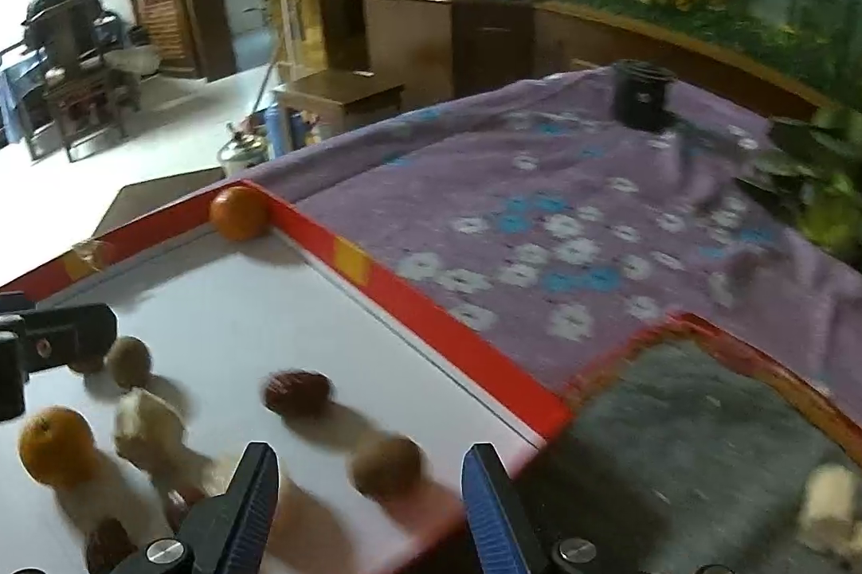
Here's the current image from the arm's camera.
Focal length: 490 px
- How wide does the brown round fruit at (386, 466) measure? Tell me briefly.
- 2.5 centimetres, roughly.
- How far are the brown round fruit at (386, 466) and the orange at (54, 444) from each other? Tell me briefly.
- Best guess: 12.5 centimetres.
